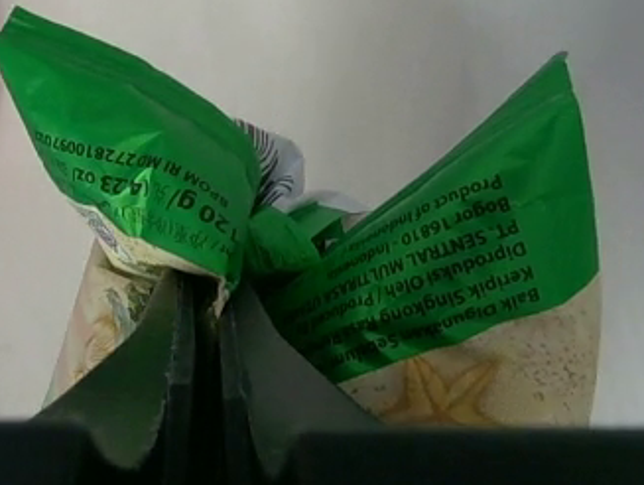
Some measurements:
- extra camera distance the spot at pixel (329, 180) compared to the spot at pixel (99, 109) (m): 0.19
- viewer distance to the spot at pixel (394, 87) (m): 0.29
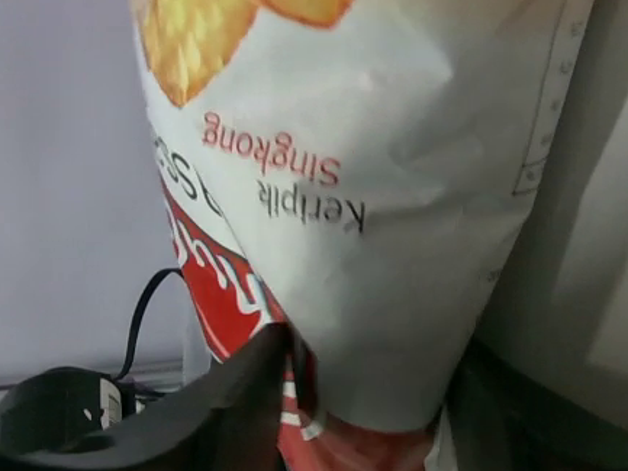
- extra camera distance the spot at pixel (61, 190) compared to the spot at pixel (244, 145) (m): 0.45
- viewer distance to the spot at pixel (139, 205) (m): 0.60
